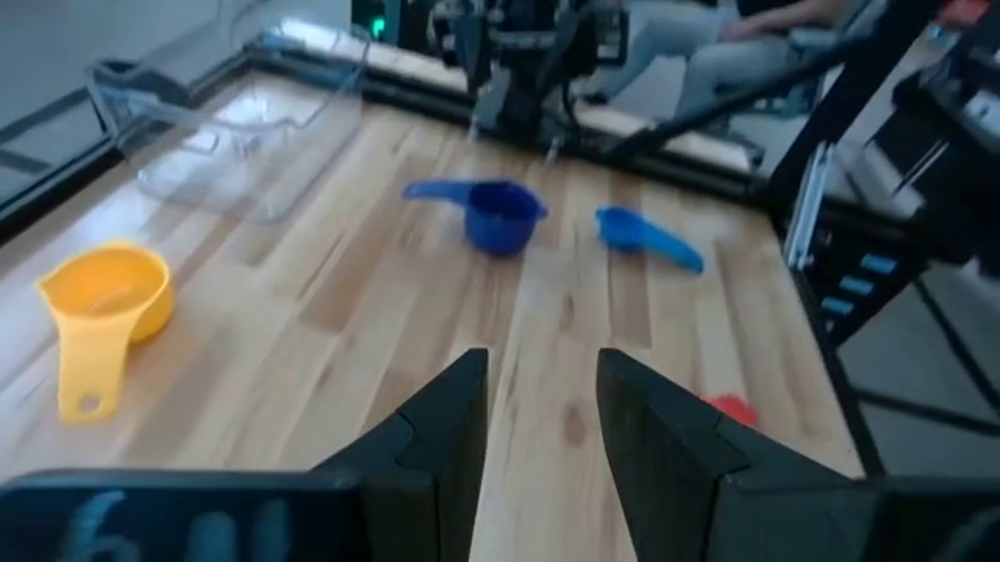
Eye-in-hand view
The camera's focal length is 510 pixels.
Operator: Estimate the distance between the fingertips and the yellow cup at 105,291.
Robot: It measures 0.402 meters.
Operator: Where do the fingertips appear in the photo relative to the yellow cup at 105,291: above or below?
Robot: In the photo, the fingertips are below the yellow cup at 105,291.
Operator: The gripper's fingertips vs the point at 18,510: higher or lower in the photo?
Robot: The gripper's fingertips are higher in the photo.
